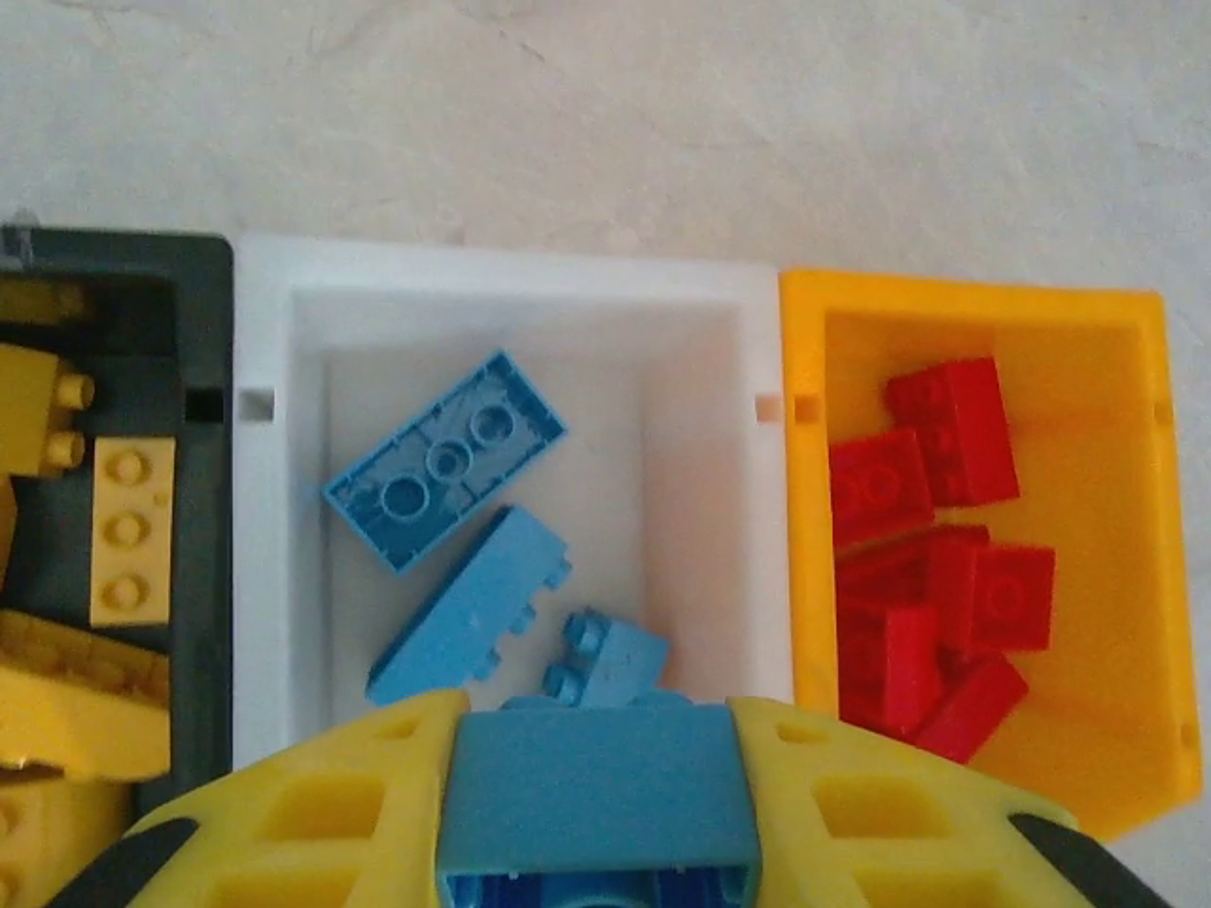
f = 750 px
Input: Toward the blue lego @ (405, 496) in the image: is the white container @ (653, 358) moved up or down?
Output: down
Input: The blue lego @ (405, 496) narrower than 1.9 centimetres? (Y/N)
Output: N
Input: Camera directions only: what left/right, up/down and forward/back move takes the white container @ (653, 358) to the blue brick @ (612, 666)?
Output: left: 1 centimetre / down: 9 centimetres / back: 2 centimetres
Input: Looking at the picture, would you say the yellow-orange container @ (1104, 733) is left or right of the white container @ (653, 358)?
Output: right
